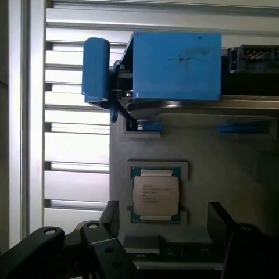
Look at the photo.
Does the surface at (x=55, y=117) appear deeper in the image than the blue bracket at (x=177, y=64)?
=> Yes.
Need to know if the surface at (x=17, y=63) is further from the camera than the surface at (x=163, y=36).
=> Yes.
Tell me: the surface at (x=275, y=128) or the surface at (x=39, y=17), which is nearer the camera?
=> The surface at (x=275, y=128).
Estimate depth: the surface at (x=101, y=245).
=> ~8.4 cm.
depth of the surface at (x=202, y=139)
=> ~21.8 cm.
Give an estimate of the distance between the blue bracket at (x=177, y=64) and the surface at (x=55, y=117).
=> ~19.1 cm.
